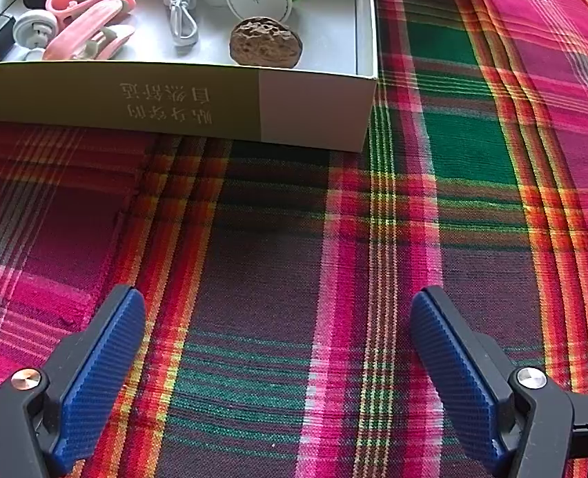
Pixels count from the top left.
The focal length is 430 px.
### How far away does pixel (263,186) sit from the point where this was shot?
14.8 centimeters.

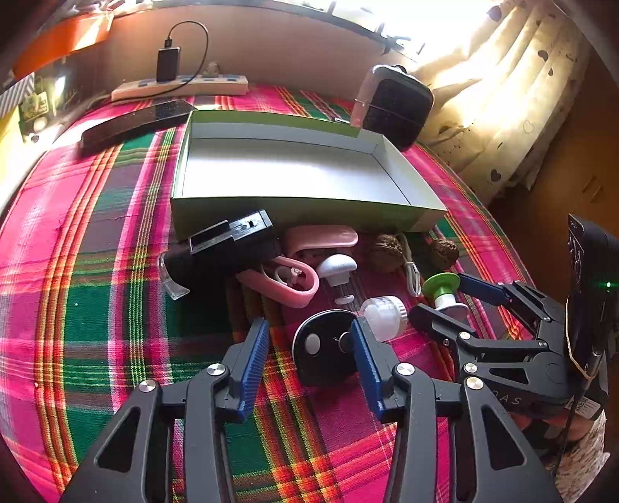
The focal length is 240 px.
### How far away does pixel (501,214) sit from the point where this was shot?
77.4 centimeters.

